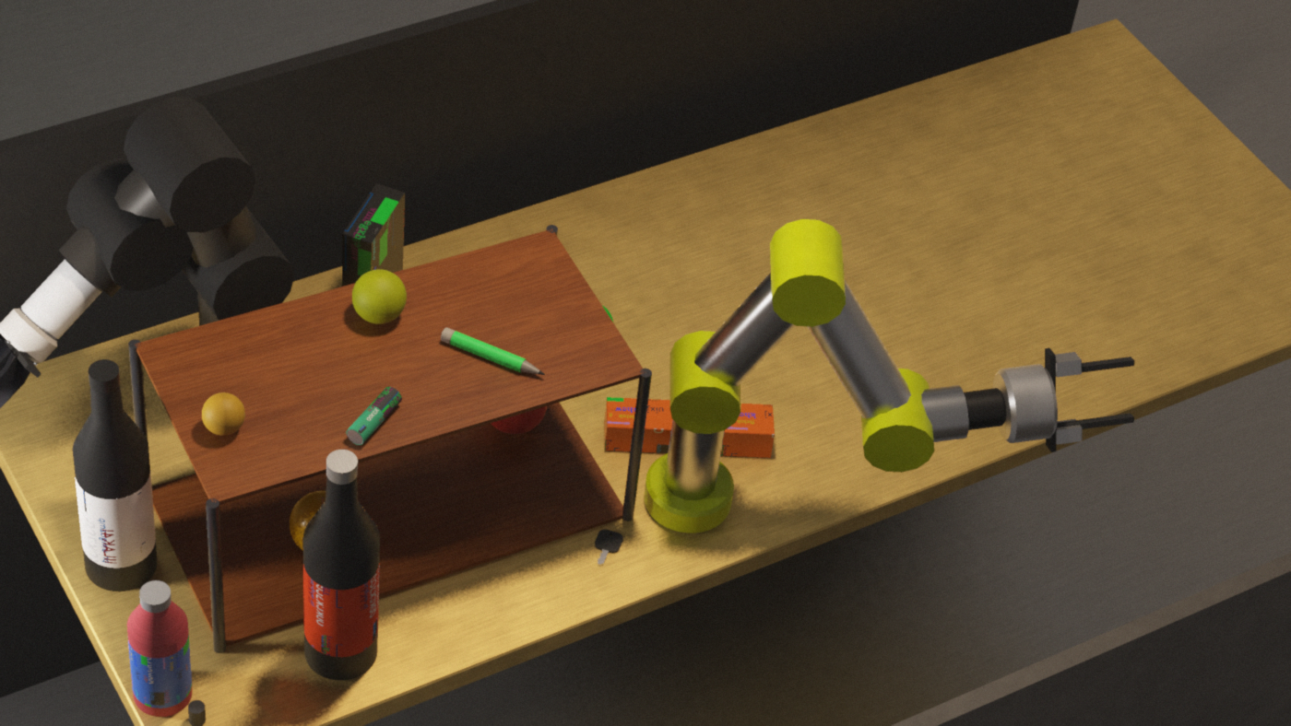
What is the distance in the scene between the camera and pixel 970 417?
9.084ft

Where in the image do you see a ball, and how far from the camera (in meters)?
[379, 297], 2.733 meters

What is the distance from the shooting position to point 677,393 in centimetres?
276.8

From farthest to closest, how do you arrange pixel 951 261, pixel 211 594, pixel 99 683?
pixel 99 683, pixel 951 261, pixel 211 594

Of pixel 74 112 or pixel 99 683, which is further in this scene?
pixel 74 112

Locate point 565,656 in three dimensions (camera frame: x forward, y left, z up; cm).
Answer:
(366.5, 11.0, -40.6)

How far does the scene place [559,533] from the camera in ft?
9.495

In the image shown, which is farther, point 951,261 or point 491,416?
point 951,261

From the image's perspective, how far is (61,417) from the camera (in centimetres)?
295.5

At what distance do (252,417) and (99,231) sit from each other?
273 mm

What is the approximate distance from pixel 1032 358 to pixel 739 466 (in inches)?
16.01

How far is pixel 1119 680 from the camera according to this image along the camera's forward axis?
2.738m

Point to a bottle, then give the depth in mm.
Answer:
[113,488], 2675 mm

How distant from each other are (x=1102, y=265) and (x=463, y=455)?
33.80 inches

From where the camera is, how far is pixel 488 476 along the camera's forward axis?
9.652ft

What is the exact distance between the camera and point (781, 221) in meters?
3.277

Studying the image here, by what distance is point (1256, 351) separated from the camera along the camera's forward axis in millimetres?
3191

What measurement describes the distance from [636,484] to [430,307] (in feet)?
0.989

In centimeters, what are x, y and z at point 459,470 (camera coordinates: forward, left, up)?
(294.5, 20.7, -11.9)
